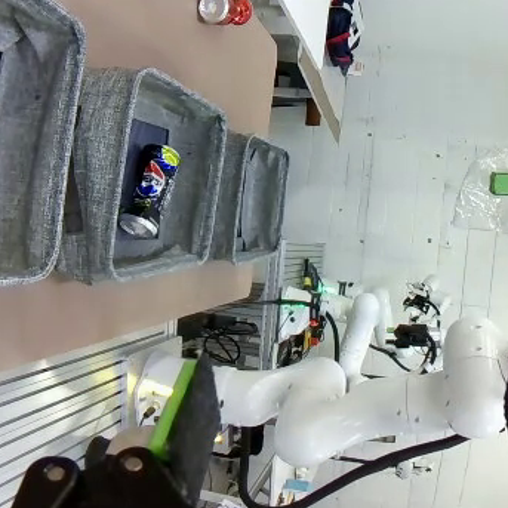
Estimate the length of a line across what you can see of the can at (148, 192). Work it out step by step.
Actual size ≈ 12.0 cm
Edges: (135, 236), (164, 145)
Size in pixels = √((164 - 135)² + (236 - 145)²) = 96 px
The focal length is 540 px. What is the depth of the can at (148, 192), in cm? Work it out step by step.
Depth = focal length × actual size / size in pixels = 540 × 12.0 / 96 = 67.5 cm
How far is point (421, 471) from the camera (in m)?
3.324
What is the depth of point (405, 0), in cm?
286.4
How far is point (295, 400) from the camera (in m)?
0.948
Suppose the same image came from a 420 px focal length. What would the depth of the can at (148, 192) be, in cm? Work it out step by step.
Depth = focal length × actual size / size in pixels = 420 × 12.0 / 96 = 52.5 cm
